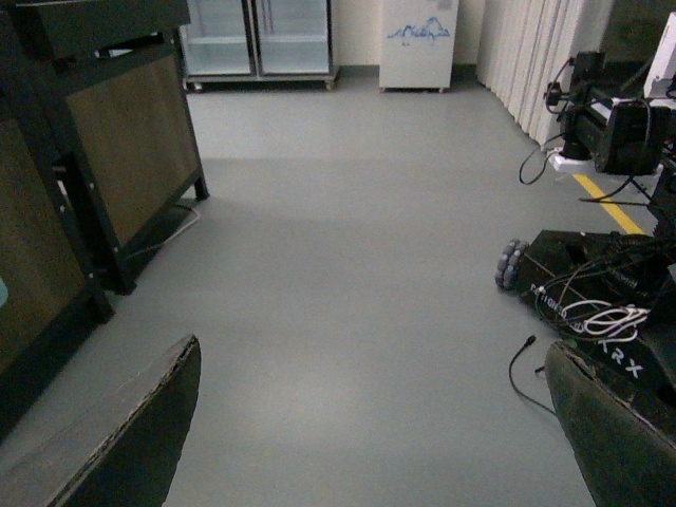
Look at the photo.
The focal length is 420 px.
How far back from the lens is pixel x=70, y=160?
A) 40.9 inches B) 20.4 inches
A
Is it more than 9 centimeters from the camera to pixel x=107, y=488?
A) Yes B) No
B
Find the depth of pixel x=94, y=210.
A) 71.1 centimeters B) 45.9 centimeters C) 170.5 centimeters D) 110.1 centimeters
D
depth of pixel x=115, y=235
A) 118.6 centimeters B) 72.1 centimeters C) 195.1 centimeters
A
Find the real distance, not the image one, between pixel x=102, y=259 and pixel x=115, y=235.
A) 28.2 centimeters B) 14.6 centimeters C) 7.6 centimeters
C
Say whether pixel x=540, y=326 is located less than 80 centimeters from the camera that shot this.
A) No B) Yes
A
